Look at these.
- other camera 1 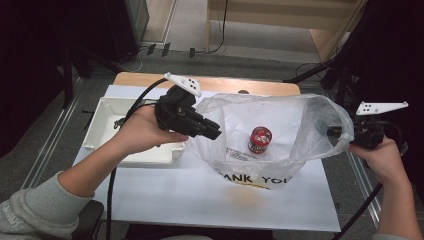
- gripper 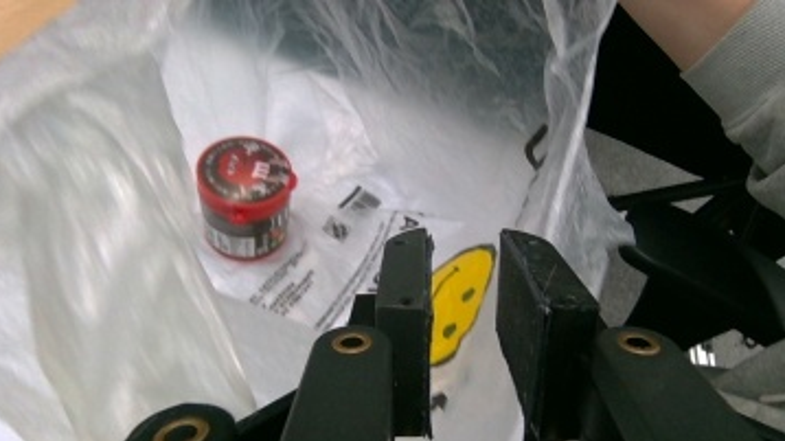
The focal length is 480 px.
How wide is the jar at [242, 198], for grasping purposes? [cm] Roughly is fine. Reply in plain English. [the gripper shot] Width-wise, the jar at [242, 198] comes in at 6 centimetres.
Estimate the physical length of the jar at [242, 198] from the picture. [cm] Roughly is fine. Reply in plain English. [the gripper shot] Along its longest axis, the jar at [242, 198] measures 9 centimetres.
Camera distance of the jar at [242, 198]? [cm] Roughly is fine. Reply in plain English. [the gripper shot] The z-distance from the camera to the jar at [242, 198] is 32 centimetres.
